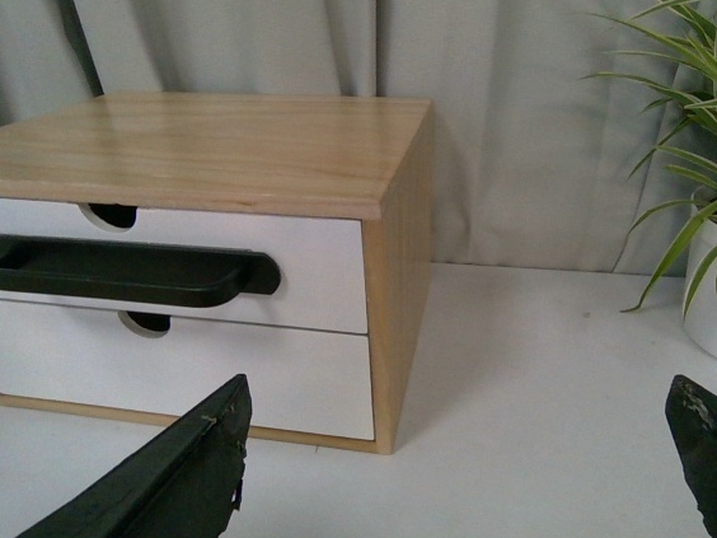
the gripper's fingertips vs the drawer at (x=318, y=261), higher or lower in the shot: lower
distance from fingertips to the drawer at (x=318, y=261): 8.2 inches
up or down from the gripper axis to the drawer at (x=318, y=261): down
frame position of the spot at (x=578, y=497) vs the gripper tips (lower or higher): lower
